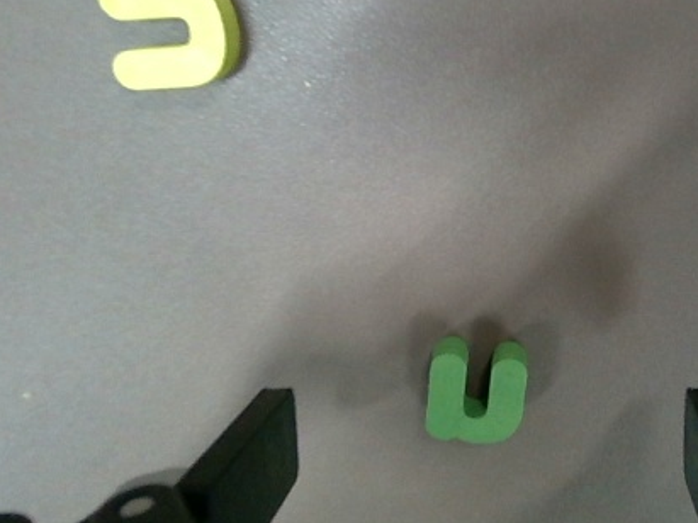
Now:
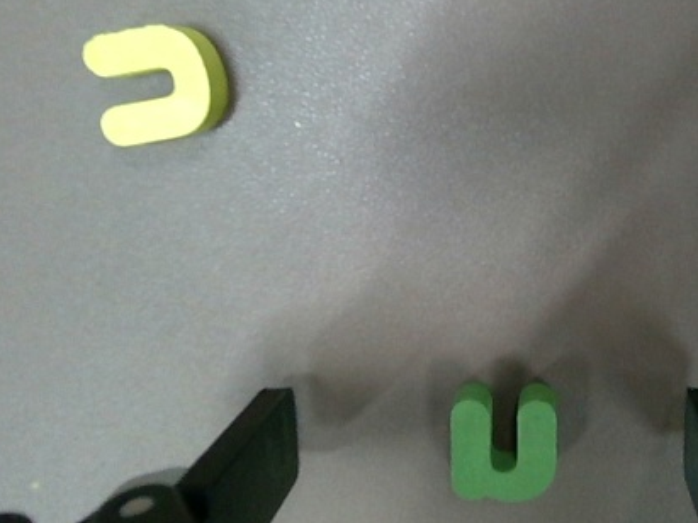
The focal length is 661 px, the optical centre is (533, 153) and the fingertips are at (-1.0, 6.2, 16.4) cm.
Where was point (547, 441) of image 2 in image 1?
[517, 394]
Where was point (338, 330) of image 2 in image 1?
[330, 279]
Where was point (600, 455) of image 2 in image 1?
[561, 409]
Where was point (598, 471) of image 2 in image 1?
[558, 422]
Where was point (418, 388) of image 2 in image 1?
[401, 336]
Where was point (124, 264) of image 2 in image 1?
[125, 199]
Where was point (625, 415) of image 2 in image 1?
[587, 376]
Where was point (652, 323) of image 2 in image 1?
[621, 298]
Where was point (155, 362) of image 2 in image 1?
[152, 296]
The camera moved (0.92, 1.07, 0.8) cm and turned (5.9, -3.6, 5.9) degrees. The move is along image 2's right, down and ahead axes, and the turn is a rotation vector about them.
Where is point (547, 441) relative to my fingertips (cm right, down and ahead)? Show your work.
In image 1: (517, 394)
Lens distortion: small
Corrected for the turn = (517, 394) rotated by (-5.9, 3.6, -5.9) degrees = (588, 473)
Disparity in x = 588 - 547 = 41 px
Pixels from centre = 588 - 533 = 55 px
Depth = (focal length * move right - pixels from centre * move ahead) / disparity = (661 * 0.92 - 55 * 0.8) / 41 = (608.12 - 44) / 41 = 564.12 / 41 = 13.8 cm
Right of the camera = (x - centre x) * depth / focal length = (547 - 533) * 13.8 / 661 = 0.3 cm
Down from the camera = (y - centre y) * depth / focal length = (441 - 153) * 13.8 / 661 = 6.0 cm
Offset = (right, down, depth) - fingertips = (0.3, 6.0, 13.8) - (-1.0, 6.2, 16.4) = (1.3, -0.2, -2.6) cm
Would closing now pinch that exact spot? maybe
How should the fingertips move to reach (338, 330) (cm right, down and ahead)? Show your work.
In image 1: (330, 279)
Lens distortion: small
Corrected for the turn = (330, 279) rotated by (-5.9, 3.6, -5.9) degrees = (387, 367)
Disparity in x = 387 - 338 = 49 px
Pixels from centre = 387 - 533 = -146 px
Depth = (focal length * move right - pixels from centre * move ahead) / disparity = (661 * 0.92 - (-146) * 0.8) / 49 = (608.12 - (-116.8)) / 49 = 724.92 / 49 = 14.8 cm
Right of the camera = (x - centre x) * depth / focal length = (338 - 533) * 14.8 / 661 = -4.4 cm
Down from the camera = (y - centre y) * depth / focal length = (330 - 153) * 14.8 / 661 = 4.0 cm
Offset = (right, down, depth) - fingertips = (-4.4, 4.0, 14.8) - (-1.0, 6.2, 16.4) = (-3.4, -2.2, -1.6) cm
Would closing now pinch that exact spot? no
